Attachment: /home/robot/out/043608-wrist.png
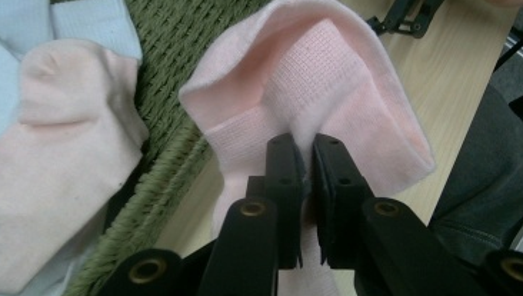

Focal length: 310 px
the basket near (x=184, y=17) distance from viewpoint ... 10 inches.
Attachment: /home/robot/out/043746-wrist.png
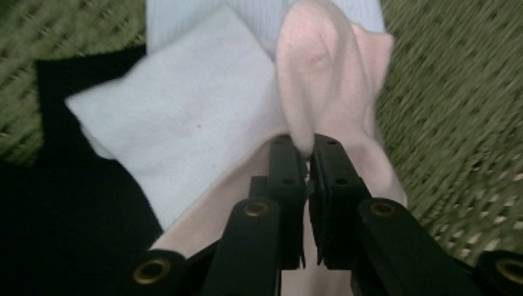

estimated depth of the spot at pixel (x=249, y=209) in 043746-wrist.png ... 3 inches.
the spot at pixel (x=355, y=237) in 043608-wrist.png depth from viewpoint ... 3 inches.
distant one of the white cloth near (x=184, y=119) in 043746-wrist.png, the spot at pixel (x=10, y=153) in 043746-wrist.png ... The spot at pixel (x=10, y=153) in 043746-wrist.png.
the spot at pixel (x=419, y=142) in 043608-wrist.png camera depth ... 5 inches.
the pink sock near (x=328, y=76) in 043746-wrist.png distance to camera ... 5 inches.
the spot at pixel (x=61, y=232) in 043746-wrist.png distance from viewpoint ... 6 inches.
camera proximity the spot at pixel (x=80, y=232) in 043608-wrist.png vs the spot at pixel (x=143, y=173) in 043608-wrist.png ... The spot at pixel (x=80, y=232) in 043608-wrist.png.
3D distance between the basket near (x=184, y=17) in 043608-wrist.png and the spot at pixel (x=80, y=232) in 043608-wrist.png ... 7 inches.
